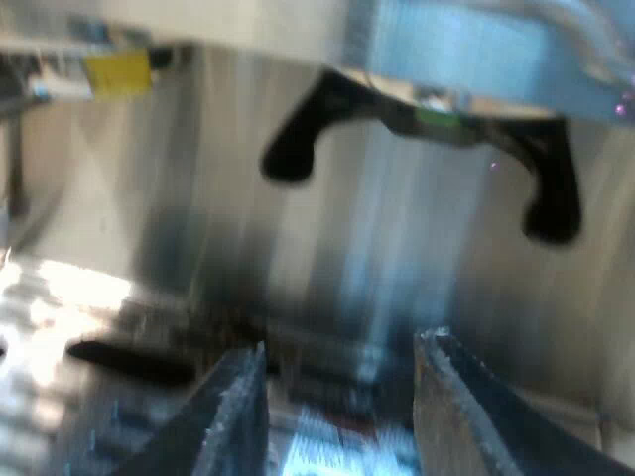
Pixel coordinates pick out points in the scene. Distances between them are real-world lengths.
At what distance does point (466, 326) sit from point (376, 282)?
0.043 metres

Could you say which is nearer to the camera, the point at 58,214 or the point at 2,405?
the point at 2,405

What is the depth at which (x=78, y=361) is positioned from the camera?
9.93 inches

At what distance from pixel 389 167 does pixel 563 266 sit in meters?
0.077

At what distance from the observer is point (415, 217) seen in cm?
23.5

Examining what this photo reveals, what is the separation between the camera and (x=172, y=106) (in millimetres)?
232

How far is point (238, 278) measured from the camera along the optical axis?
0.899 feet

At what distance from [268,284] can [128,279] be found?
7.1cm

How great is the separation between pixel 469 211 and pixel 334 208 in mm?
52

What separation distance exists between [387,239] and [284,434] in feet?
0.284

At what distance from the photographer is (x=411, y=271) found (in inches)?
9.79

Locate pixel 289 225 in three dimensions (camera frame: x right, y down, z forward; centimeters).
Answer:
(-1.5, -1.0, 25.1)

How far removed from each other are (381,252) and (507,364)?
76 millimetres

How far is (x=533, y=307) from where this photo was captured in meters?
0.245

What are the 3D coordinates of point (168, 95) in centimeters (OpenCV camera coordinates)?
(-6.0, -5.8, 23.0)

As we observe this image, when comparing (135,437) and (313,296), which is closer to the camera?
(135,437)

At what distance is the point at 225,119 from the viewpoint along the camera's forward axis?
23.0cm

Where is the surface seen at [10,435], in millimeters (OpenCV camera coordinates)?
(-114, 68, 221)

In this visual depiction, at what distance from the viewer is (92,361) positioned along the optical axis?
0.831ft

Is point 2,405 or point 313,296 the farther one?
point 313,296

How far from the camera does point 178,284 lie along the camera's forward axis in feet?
0.935
